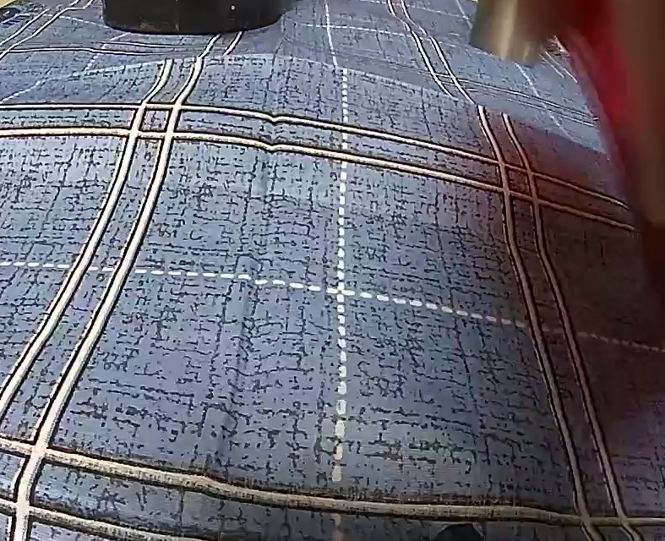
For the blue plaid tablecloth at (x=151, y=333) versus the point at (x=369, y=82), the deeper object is the point at (x=369, y=82).
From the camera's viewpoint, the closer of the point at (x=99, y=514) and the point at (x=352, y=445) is the point at (x=99, y=514).
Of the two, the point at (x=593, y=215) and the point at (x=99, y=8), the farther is the point at (x=99, y=8).
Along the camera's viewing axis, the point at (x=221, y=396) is 5.0 in out.
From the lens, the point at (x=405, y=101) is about 9.7 in away.
